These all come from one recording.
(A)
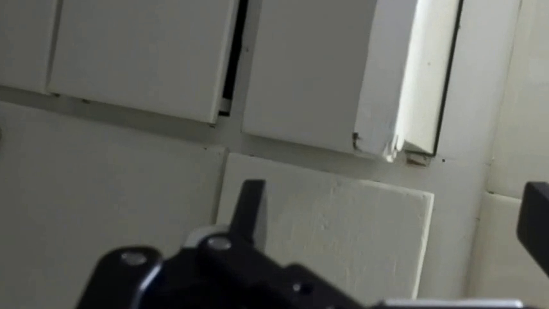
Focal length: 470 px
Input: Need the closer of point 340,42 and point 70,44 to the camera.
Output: point 340,42
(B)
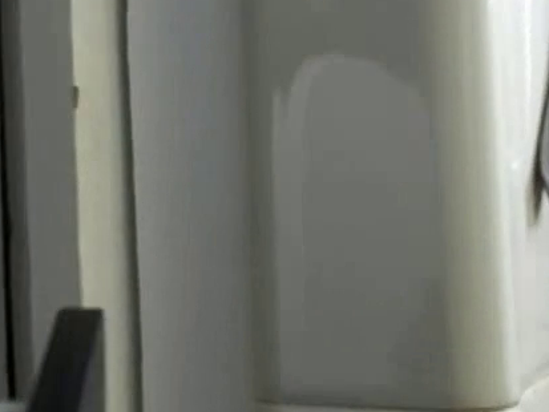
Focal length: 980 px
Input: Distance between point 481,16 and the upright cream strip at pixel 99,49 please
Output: 103 millimetres
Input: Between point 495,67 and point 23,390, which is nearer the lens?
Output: point 495,67
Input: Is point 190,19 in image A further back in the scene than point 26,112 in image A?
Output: no
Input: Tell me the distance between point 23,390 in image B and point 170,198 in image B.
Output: 76 millimetres
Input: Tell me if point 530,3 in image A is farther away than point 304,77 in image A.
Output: no
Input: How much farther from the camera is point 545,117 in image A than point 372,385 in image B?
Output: 89 millimetres
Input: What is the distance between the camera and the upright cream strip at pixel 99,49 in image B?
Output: 272 millimetres
